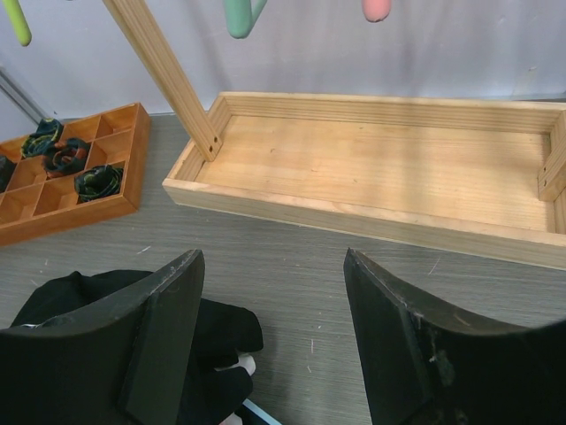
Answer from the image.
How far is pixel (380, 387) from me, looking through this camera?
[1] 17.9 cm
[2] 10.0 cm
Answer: [2]
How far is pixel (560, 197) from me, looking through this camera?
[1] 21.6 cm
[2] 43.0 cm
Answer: [2]
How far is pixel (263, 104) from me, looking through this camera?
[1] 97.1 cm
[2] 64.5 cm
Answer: [2]
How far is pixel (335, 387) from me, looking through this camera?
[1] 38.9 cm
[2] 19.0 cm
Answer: [1]
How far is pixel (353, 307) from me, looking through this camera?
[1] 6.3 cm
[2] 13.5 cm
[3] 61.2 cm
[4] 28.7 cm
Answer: [2]
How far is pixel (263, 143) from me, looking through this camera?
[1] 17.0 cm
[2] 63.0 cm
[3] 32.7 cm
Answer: [2]
